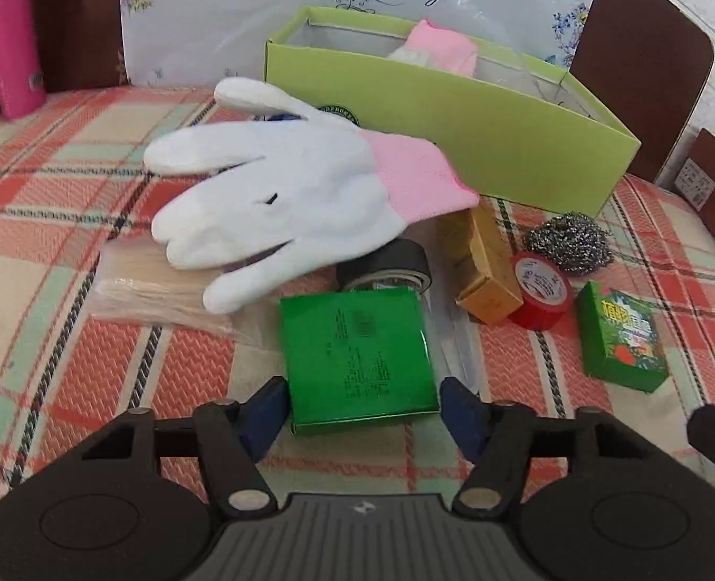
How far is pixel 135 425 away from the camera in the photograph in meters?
0.082

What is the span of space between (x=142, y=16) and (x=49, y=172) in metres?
0.203

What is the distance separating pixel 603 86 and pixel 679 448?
1.266 feet

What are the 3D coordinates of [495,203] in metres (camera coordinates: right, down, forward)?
(0.106, -0.066, 0.282)

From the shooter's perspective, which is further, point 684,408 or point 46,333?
point 684,408

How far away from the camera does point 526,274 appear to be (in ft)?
0.702

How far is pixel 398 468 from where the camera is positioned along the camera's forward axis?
150mm

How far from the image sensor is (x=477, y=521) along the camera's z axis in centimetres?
5.5

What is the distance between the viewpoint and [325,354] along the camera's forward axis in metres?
0.160

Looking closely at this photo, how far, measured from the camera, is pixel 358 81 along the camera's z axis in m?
0.219

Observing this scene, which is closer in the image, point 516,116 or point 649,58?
point 516,116

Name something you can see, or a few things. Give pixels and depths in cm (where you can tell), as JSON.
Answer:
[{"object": "steel scourer", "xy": [570, 247], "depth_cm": 22.0}, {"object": "flat green box", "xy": [359, 355], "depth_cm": 16.2}, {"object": "gold carton", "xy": [485, 271], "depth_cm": 18.2}, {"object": "pink bottle", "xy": [10, 39]}, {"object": "red tape roll", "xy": [541, 297], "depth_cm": 20.3}, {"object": "pink cuff", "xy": [421, 177], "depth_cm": 20.3}]

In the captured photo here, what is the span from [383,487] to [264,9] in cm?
39.9

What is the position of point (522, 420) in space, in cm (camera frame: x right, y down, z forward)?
(4.2, 3.3, 9.0)

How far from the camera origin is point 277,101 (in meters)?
0.187

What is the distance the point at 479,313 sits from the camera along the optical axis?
7.67 inches

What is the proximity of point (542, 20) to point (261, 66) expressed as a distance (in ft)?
0.966

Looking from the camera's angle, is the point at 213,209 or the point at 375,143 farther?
the point at 375,143
